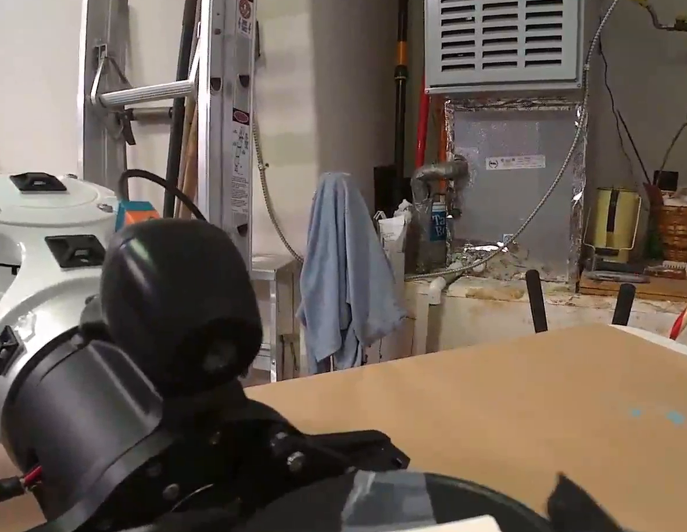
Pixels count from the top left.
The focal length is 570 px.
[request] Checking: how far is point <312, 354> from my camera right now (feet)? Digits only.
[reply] 4.0
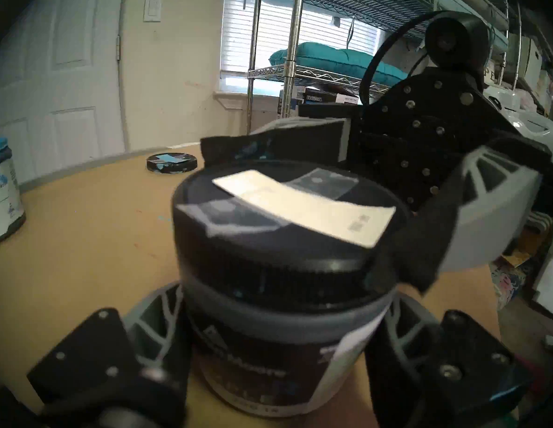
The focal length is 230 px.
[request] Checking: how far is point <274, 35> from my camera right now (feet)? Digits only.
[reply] 3.2
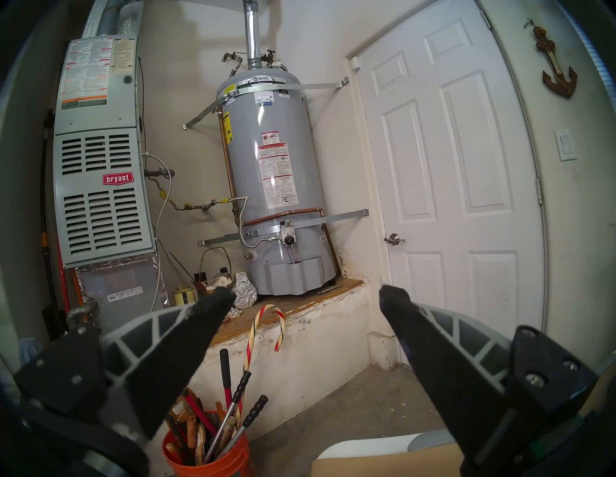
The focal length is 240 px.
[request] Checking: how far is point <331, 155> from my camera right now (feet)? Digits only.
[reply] 5.3
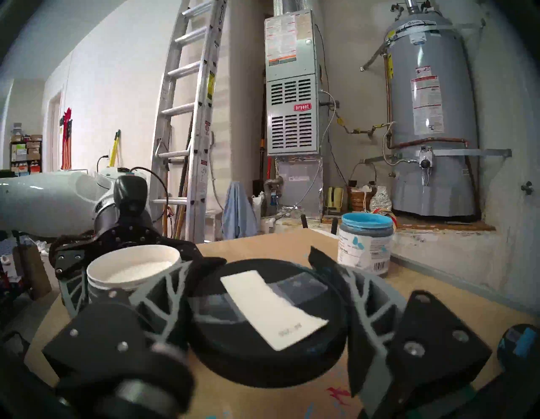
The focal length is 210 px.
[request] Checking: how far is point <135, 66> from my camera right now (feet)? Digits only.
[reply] 5.9
